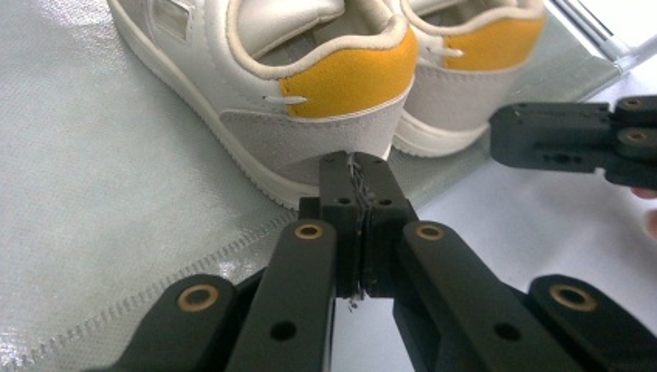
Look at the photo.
- From the camera, how far is the spot at (x=197, y=214)? Measure in inches.
- 5.0 inches
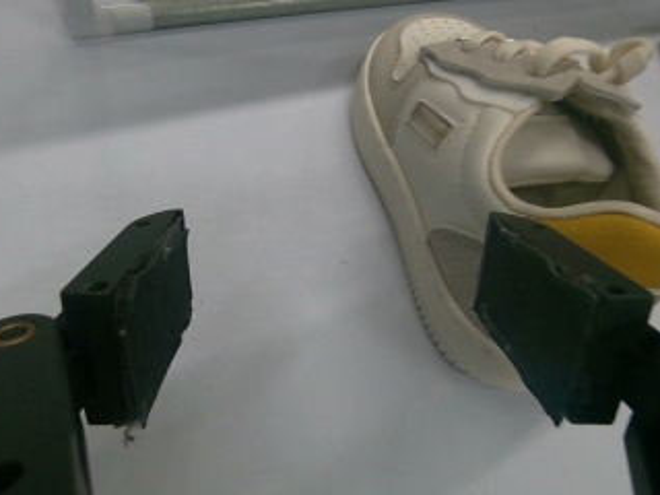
- From the camera, how far is the spot at (x=628, y=145)? Measure in inches.
- 5.4 inches
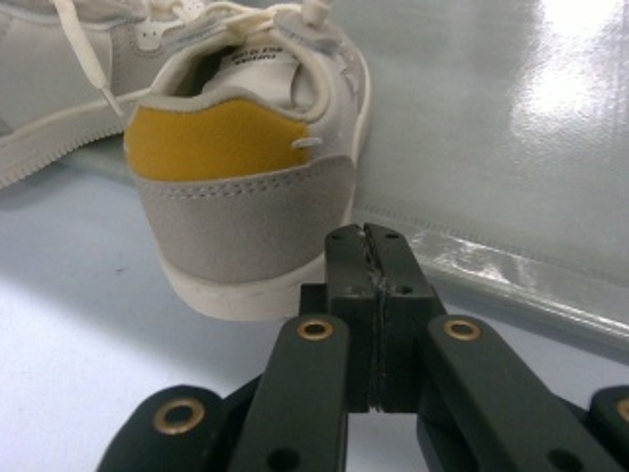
- From the camera, how far is the spot at (x=48, y=179)? Measure in inches.
- 8.1 inches
